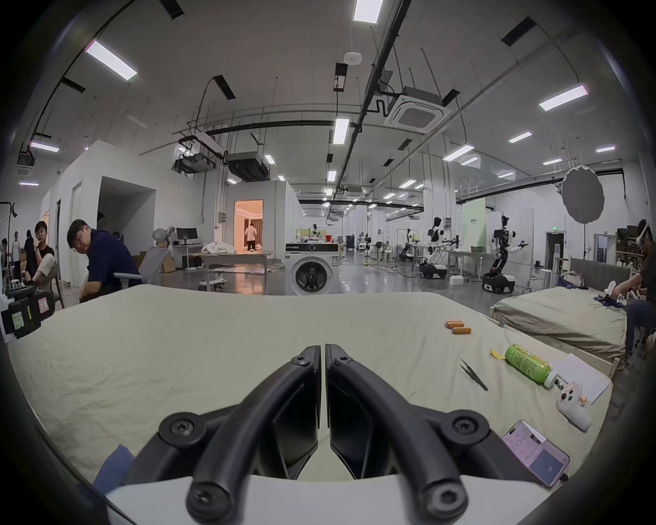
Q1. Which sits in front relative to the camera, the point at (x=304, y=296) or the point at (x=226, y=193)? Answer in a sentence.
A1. From the camera's viewpoint, the closer of the point at (x=304, y=296) and the point at (x=226, y=193) is the point at (x=304, y=296).

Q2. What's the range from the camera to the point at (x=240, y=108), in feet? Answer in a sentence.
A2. Looking through the camera, the point at (x=240, y=108) is about 15.5 feet away.

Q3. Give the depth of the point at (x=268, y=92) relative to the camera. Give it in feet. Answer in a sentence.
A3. The camera depth at the point at (x=268, y=92) is 13.7 feet.

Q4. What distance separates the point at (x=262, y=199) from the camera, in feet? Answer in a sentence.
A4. The camera is separated from the point at (x=262, y=199) by 22.2 feet.

